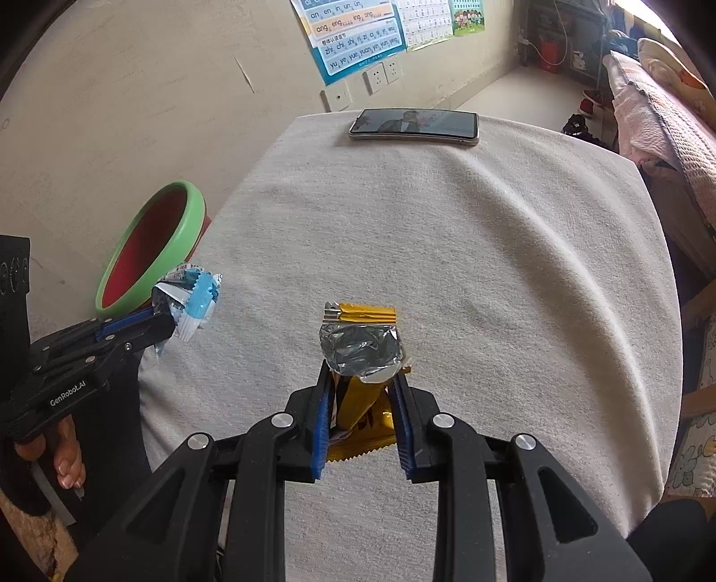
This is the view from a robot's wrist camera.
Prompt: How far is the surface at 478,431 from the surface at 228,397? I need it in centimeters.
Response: Roughly 19.2 centimeters.

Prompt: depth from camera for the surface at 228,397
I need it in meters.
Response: Roughly 0.203 meters.

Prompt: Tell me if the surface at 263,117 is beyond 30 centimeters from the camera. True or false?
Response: True.

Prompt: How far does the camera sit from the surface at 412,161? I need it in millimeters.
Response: Roughly 265 millimeters.

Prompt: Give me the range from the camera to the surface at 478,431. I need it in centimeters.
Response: Roughly 15.0 centimeters.

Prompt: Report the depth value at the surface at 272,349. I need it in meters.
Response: Roughly 0.212 meters.

